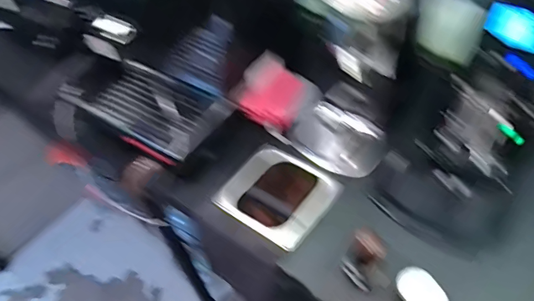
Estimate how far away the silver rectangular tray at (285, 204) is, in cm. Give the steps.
Edge pixels: (238, 170), (318, 221)
Real size ≈ 18.0 cm
Apparent size = √((318 − 238)² + (221 − 170)²) = 95 px
Focal length ≈ 430 px
Depth = focal length × real size ÷ apparent size = 430 × 18.0 ÷ 95 = 81.5 cm
